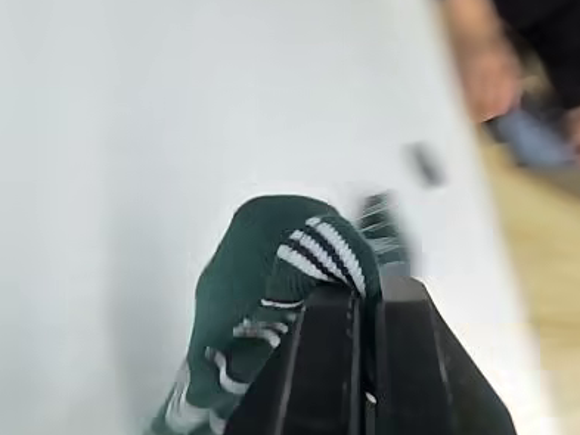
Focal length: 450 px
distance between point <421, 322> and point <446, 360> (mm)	8
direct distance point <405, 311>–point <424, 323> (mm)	4
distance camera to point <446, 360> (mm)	61
